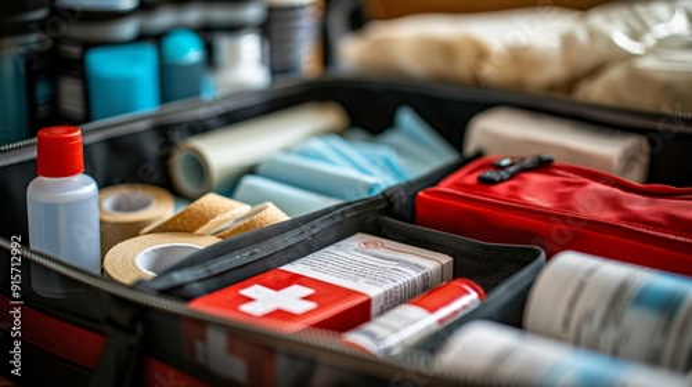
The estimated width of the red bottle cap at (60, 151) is 0.025 m.
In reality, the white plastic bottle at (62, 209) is 0.038 m wide.
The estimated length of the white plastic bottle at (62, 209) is 0.095 m.
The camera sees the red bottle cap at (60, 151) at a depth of 0.723 m.
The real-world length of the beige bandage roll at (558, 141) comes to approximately 0.119 m.
